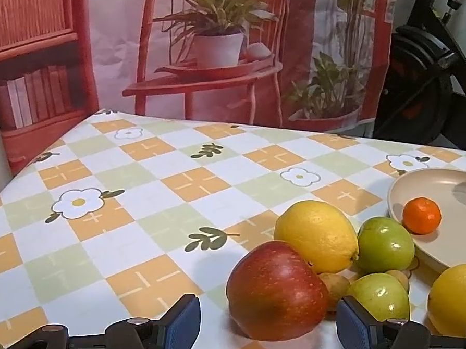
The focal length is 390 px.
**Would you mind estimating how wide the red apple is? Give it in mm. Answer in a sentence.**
The width of the red apple is 55 mm.

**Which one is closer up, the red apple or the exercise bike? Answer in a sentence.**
Comparing the red apple with the exercise bike, the nearer to the camera is the red apple.

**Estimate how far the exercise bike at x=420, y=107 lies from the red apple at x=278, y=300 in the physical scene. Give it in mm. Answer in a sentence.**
The exercise bike at x=420, y=107 lies at a distance from the red apple at x=278, y=300 of about 1366 mm.

